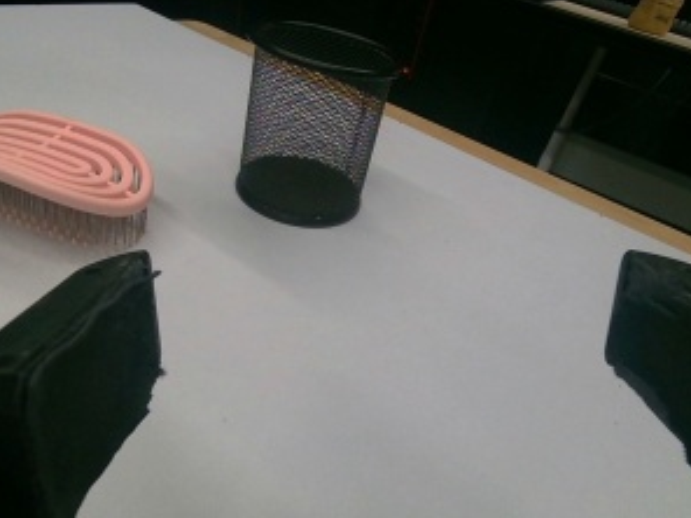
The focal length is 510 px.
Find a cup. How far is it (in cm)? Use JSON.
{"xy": [325, 71], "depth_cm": 25.3}
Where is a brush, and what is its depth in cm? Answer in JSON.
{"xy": [26, 166], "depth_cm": 23.2}
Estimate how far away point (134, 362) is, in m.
0.076
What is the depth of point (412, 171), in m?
0.413
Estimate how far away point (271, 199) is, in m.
0.305
